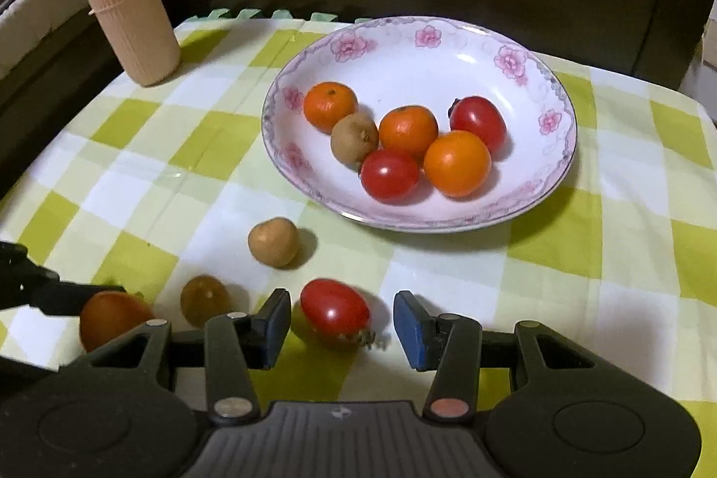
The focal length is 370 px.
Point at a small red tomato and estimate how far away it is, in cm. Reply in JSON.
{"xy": [334, 311], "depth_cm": 14.9}
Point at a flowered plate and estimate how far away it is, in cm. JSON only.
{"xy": [436, 67], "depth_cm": 24.3}
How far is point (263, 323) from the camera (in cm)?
10.5
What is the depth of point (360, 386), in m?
0.149
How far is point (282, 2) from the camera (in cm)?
32.8
